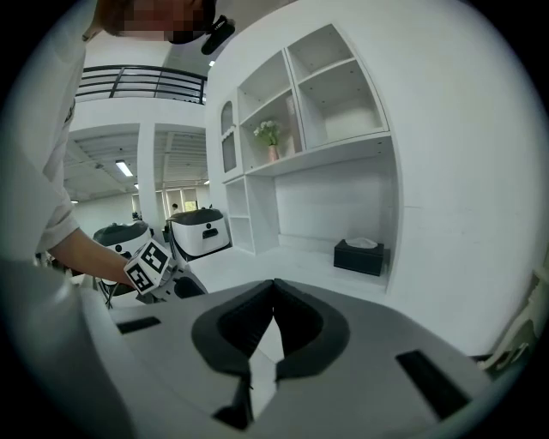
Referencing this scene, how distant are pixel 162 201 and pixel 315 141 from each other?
5047 mm

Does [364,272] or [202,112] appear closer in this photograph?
[364,272]

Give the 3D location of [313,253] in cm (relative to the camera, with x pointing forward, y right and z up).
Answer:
(72.8, 23.1, -20.2)

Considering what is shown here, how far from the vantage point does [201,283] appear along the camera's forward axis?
0.283 meters

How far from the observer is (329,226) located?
0.693 metres

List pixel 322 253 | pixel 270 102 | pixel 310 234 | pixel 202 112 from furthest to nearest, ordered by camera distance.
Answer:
pixel 202 112 → pixel 310 234 → pixel 322 253 → pixel 270 102

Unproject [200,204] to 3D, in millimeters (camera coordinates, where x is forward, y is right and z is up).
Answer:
(4608, -2847, 559)

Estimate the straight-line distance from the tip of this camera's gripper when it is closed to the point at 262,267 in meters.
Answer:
0.589

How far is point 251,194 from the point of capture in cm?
76.6

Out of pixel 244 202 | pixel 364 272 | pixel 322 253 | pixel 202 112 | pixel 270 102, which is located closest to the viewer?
pixel 364 272

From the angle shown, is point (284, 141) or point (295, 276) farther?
point (284, 141)

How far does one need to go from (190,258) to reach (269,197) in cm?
89.8

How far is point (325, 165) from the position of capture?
64.4 centimetres

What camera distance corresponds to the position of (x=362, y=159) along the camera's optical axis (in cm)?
51.0

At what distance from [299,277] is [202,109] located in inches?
103.20

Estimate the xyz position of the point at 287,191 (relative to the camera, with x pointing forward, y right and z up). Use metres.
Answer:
(0.851, 0.092, 0.182)

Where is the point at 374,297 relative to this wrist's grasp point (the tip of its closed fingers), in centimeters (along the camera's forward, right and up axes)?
(22.0, 34.0, -21.0)

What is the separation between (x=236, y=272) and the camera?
0.628 m

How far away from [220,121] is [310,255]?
1160 millimetres

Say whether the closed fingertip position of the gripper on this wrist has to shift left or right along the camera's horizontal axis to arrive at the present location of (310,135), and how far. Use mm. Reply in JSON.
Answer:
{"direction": "right", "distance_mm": 152}

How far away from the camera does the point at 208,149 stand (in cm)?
159.6

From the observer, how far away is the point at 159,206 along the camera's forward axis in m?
3.534

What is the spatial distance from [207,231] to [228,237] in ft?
0.926

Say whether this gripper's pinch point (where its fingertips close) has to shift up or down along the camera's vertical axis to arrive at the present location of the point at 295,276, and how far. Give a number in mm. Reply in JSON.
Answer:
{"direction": "down", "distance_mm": 201}

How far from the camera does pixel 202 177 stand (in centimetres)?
418.9

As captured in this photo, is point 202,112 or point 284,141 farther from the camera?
point 202,112

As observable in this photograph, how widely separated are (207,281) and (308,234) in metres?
0.628
